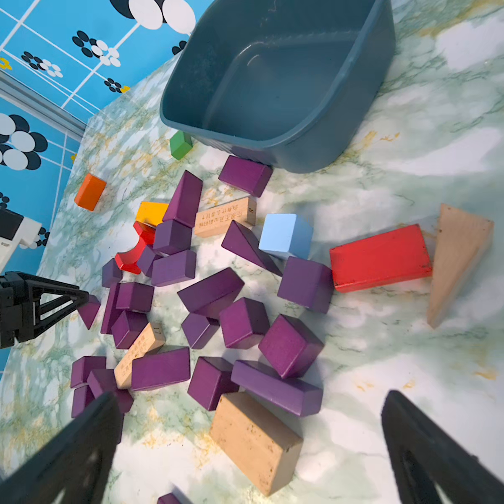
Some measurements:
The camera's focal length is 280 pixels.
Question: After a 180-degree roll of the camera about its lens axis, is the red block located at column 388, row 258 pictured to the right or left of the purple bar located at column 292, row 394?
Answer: left

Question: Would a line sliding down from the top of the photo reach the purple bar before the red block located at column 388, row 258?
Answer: no

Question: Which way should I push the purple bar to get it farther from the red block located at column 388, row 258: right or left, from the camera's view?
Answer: left

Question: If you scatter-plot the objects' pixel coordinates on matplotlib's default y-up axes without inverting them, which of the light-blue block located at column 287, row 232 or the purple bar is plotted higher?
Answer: the purple bar

